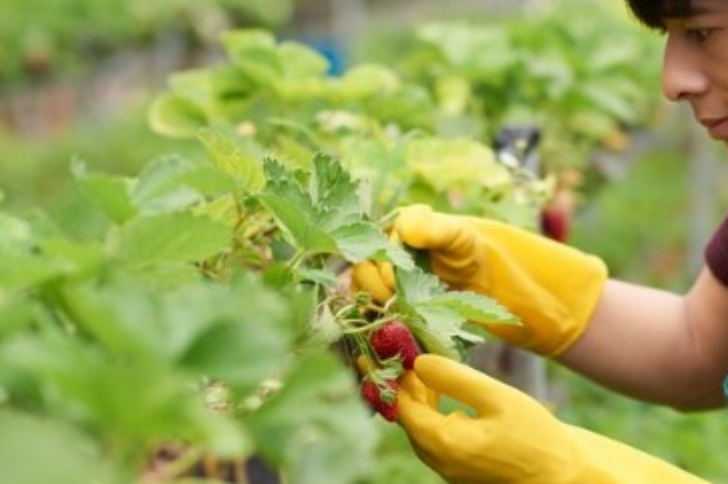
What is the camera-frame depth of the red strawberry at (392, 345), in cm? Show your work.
Edges: (370, 345), (419, 345)
Physical span across the view ≈ 4.4 cm
Span in the image = 419 − 370 = 49 px
Focal length ≈ 1770 px
Distance = focal length × physical span ÷ span in the image = 1770 × 4.4 ÷ 49 = 158.9 cm
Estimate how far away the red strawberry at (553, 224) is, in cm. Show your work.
Edges: (555, 205), (555, 240)
Physical span across the view ≈ 5.0 cm
Span in the image = 240 − 205 = 35 px
Distance = focal length × physical span ÷ span in the image = 1770 × 5.0 ÷ 35 = 252.9 cm
